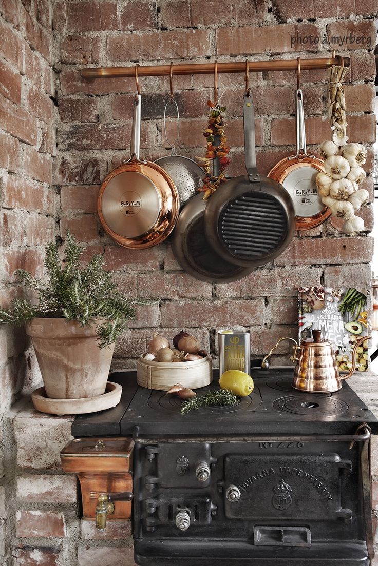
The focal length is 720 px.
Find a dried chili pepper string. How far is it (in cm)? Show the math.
Position in the image: (214, 150)
Opposite edges: (207, 199), (220, 97)
Apparent size = sqrt((220 - 207)^2 + (199 - 97)^2) = 103 px
Actual size: about 23.1 cm
Distance from the camera = focal length * actual size / apparent size = 720 * 23.1 / 103 = 161.5 cm
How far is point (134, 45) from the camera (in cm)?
172.6
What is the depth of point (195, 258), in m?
1.710
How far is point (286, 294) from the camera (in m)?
1.752
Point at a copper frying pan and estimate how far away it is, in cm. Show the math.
Position in the image: (138, 197)
Opposite edges: (136, 72), (140, 248)
Apparent size = sqrt((140 - 136)^2 + (248 - 72)^2) = 176 px
Actual size: about 41.3 cm
Distance from the camera = focal length * actual size / apparent size = 720 * 41.3 / 176 = 169.0 cm
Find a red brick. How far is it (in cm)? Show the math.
Position in the image: (271, 282)
Opposite edges: (216, 291), (321, 273)
Apparent size = sqrt((321 - 216)^2 + (291 - 273)^2) = 107 px
Actual size: about 25.8 cm
Distance from the camera = focal length * actual size / apparent size = 720 * 25.8 / 107 = 173.6 cm
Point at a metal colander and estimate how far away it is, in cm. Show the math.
Position in the image: (181, 167)
Opposite edges: (165, 104), (189, 197)
Apparent size = sqrt((189 - 165)^2 + (197 - 104)^2) = 96 px
Actual size: about 22.9 cm
Distance from the camera = focal length * actual size / apparent size = 720 * 22.9 / 96 = 171.8 cm
